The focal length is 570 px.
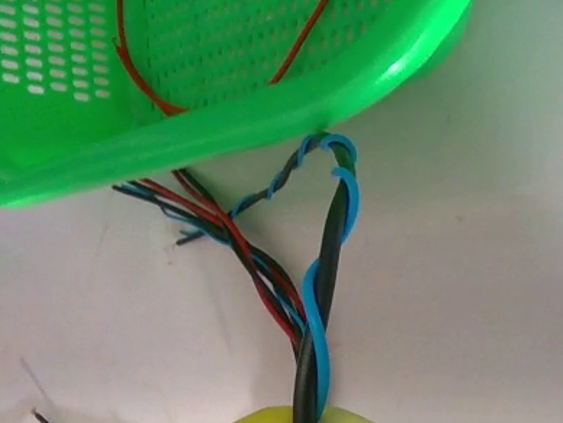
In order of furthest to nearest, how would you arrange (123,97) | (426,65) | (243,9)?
(123,97)
(243,9)
(426,65)

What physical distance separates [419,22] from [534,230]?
10.7 centimetres

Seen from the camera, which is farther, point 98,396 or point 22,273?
point 22,273

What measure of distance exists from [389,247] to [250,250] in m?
0.070

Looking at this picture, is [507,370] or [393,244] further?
[393,244]

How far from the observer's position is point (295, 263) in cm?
26.7

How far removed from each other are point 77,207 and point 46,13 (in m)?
0.117

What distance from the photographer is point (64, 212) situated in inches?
14.65

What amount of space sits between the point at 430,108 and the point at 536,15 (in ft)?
0.168

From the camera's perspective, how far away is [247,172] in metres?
0.286

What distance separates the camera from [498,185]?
0.215 m

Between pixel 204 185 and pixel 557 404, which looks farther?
pixel 204 185

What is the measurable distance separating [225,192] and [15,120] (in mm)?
108

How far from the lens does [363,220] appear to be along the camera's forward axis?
0.248 metres

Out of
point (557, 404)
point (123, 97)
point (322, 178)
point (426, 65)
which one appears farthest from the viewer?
point (123, 97)

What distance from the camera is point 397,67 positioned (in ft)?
0.455

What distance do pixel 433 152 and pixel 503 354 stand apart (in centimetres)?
8.4

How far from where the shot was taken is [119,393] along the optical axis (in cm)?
33.4

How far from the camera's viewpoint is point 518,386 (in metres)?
0.207

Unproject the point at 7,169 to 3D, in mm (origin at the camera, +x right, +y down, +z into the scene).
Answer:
(-119, -18, 250)

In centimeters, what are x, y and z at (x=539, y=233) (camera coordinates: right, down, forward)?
(9.5, 0.8, 20.6)

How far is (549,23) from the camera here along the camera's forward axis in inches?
8.20

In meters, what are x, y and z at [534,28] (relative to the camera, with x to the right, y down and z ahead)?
(0.095, -0.069, 0.211)
